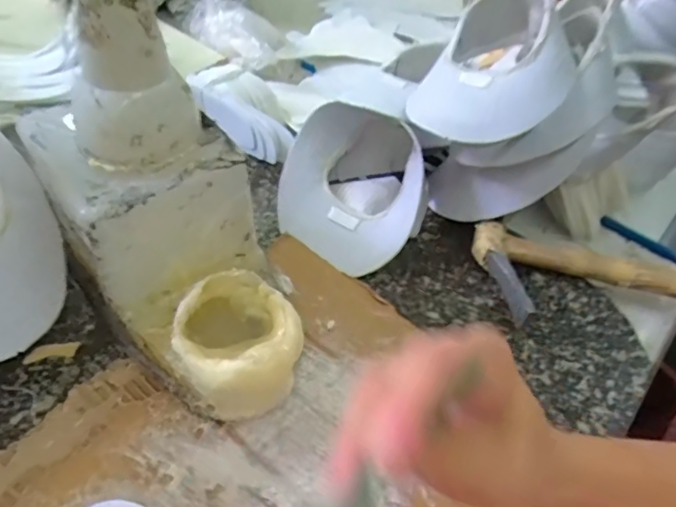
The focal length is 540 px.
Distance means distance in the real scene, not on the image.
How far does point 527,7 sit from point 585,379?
0.999 feet

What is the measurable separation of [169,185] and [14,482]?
186 mm

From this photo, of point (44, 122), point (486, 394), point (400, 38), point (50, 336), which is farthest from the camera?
point (400, 38)

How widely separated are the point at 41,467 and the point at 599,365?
0.369 metres

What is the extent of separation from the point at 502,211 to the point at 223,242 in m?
0.243

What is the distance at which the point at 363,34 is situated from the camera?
2.318 feet

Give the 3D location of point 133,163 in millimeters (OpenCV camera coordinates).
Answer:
(-113, -50, 298)

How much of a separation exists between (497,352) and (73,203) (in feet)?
0.745

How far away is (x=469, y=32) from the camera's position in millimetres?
445

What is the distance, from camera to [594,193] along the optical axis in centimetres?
48.7

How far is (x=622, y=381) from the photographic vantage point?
0.381 metres

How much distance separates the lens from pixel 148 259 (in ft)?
1.031

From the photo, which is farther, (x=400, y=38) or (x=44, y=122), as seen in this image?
(x=400, y=38)

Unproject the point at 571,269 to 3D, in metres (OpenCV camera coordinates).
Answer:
(0.190, 0.013, 0.434)

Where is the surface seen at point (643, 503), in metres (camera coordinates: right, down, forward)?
(0.130, 0.107, 0.229)

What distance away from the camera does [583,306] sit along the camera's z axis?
16.67 inches

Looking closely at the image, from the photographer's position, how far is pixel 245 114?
492mm

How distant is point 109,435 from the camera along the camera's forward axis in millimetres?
320

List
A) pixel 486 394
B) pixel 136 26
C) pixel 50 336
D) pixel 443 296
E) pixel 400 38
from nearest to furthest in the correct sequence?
pixel 486 394 < pixel 136 26 < pixel 50 336 < pixel 443 296 < pixel 400 38

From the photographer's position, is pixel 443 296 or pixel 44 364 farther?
pixel 443 296

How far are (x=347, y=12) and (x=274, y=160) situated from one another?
34.1 cm

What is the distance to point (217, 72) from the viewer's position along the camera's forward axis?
550 mm
